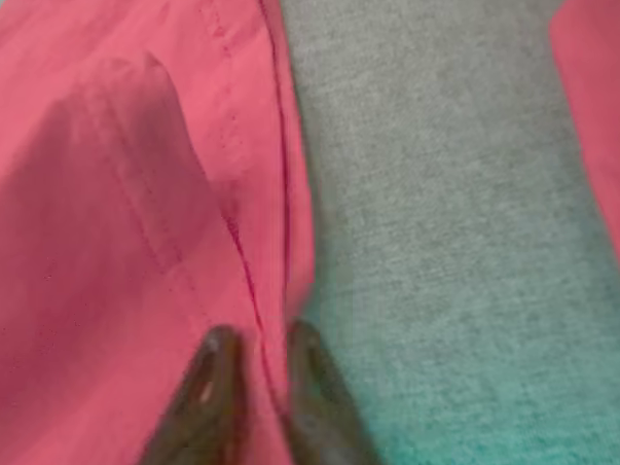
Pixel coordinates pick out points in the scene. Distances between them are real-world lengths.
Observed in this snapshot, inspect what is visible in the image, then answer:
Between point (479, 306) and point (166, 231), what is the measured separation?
6.3cm

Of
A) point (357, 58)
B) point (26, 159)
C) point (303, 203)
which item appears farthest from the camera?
point (357, 58)

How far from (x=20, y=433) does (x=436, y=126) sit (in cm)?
11.2

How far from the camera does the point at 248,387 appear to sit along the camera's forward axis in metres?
0.089

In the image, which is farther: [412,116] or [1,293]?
[412,116]

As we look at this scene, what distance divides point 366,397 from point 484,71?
0.080 meters

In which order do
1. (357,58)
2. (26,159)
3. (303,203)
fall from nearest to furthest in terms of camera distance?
(26,159)
(303,203)
(357,58)

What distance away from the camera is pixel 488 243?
10.5 centimetres

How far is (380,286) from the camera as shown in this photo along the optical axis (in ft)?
0.343

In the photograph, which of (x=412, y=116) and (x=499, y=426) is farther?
(x=412, y=116)

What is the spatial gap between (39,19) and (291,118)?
12.1cm

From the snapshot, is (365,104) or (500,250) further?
(365,104)

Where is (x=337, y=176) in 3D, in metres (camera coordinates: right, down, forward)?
(0.006, -0.013, 0.120)

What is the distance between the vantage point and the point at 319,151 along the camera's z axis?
12.4 cm

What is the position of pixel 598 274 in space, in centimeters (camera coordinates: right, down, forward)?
(5.2, 0.8, 9.7)

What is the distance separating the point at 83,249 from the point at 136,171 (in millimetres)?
19

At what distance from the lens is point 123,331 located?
101 mm

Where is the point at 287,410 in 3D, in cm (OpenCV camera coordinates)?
(-0.4, 2.9, 8.0)

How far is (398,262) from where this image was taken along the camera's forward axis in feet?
0.349

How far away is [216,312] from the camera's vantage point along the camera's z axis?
0.101 metres

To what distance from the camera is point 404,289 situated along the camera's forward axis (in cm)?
10.3

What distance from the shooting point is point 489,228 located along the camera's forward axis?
106mm

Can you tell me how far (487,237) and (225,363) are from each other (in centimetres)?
5.7
